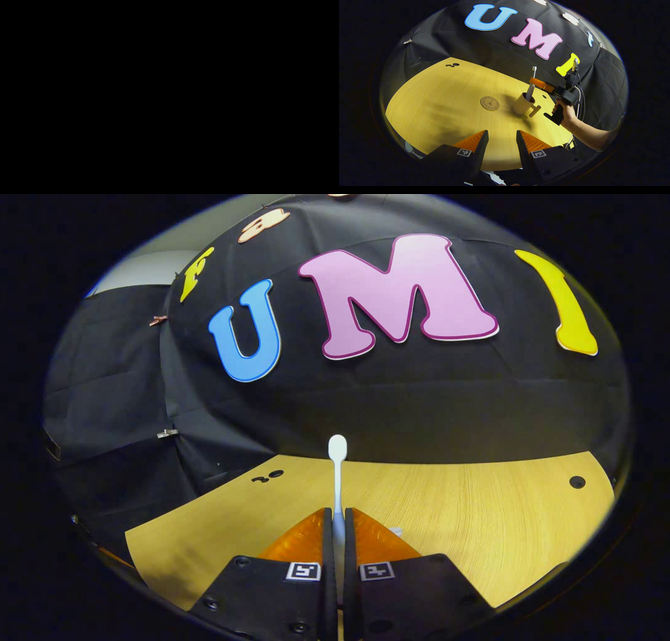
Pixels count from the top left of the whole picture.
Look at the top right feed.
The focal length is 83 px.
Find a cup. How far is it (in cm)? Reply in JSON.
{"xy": [522, 104], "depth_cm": 36.4}
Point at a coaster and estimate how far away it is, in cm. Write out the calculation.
Location: (489, 103)
Edges: (480, 98), (499, 107)
Size in pixels = √((499 - 480)² + (107 - 98)²) = 21 px
Real size ≈ 9.4 cm
Distance from the camera = focal length · real size / size in pixels = 83 · 9.4 / 21 = 37.2 cm
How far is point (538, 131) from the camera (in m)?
0.35
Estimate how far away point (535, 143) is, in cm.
9.3
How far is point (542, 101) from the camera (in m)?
0.64
